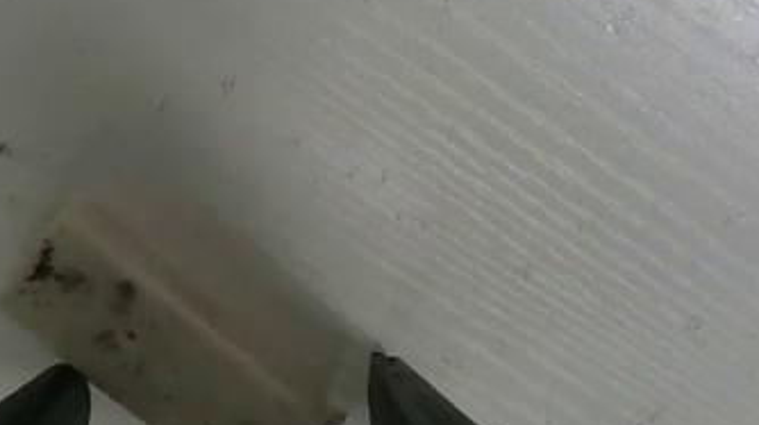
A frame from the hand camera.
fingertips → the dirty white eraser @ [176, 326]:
0.6 in
